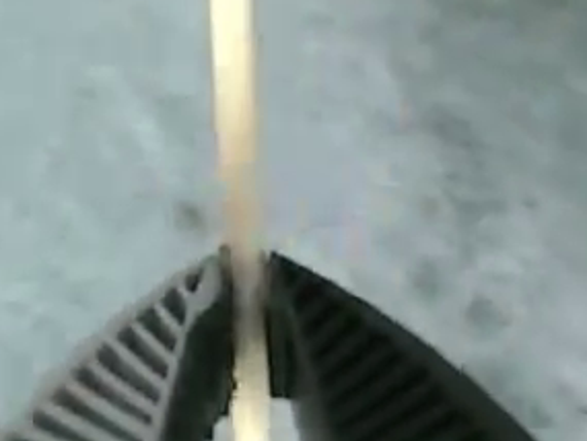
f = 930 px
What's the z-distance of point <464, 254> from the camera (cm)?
around 23.5 cm

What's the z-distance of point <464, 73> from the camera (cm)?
around 23.0 cm

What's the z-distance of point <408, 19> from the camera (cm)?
around 23.4 cm

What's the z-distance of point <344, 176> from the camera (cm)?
around 24.7 cm

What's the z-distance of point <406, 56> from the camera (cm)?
around 23.6 cm

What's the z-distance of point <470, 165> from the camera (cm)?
around 23.2 cm

